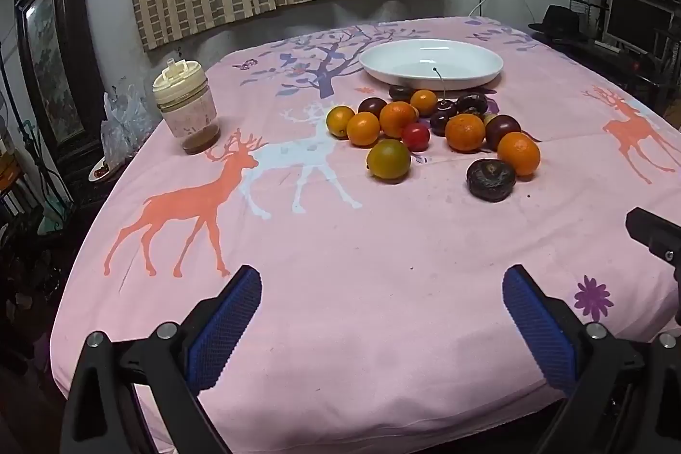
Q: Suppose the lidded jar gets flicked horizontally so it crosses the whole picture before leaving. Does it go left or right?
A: right
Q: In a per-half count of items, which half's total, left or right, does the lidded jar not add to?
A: right
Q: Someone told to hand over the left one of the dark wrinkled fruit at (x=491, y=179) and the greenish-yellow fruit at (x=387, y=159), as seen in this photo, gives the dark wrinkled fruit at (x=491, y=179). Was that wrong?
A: yes
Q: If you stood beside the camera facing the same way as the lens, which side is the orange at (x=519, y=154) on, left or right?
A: right
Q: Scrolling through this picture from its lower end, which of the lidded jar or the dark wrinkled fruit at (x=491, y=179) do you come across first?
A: the dark wrinkled fruit
